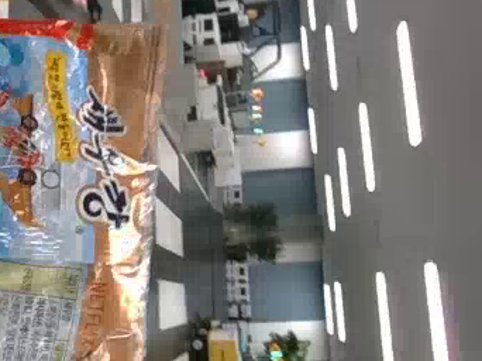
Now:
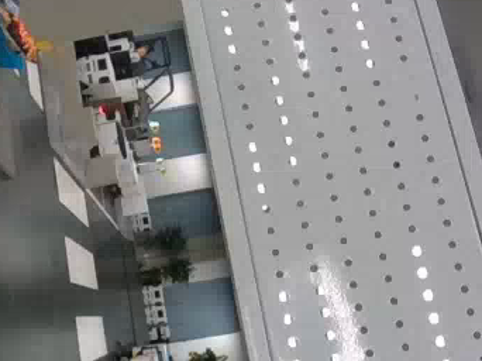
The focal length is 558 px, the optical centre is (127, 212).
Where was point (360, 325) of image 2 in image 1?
out of view
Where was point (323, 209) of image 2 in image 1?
out of view
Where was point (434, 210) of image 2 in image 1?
out of view
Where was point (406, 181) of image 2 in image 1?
out of view
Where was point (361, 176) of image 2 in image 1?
out of view
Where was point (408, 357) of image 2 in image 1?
out of view
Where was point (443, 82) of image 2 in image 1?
out of view
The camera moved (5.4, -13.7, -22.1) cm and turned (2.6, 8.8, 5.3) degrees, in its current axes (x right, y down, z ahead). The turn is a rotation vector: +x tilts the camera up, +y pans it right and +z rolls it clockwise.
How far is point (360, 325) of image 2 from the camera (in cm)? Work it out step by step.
In image 1: out of view, so can't triangulate
Depth ≈ 37.6 cm
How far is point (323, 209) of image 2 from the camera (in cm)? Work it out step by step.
In image 1: out of view, so can't triangulate
Depth ≈ 39.6 cm
